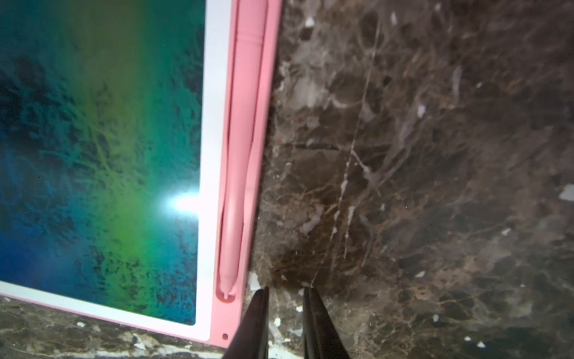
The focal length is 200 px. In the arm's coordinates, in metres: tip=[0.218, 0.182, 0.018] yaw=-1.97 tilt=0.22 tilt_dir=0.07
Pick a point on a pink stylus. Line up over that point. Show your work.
Pink stylus: at (252, 14)
Spot straight below the gripper: (287, 284)
Offset right in the image: about -0.011 m
Offset up in the image: about 0.107 m
Image right, in the arm's axes = (cos(yaw), sin(yaw)) = (cos(-1.97), sin(-1.97)) = (-0.389, -0.921)
Image up, in the arm's axes = (-sin(yaw), cos(yaw)) = (0.921, -0.389)
Move = offset right * image right + offset up * image up = -0.011 * (-0.389, -0.921) + 0.107 * (0.921, -0.389) = (0.103, -0.031) m
New position = tip + move = (0.218, 0.182) + (0.103, -0.031) = (0.321, 0.151) m
Length of the move = sqrt(0.103^2 + (-0.031)^2) = 0.108 m
Already lined up (within 0.02 m)? 0.108 >= 0.02, so no
